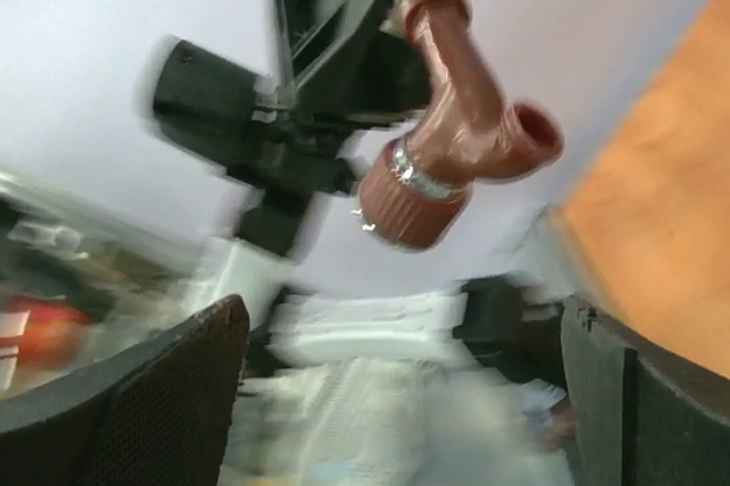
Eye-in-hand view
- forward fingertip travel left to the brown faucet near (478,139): 0.058 meters
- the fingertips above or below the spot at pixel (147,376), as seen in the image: above
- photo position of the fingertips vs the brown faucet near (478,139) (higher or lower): lower
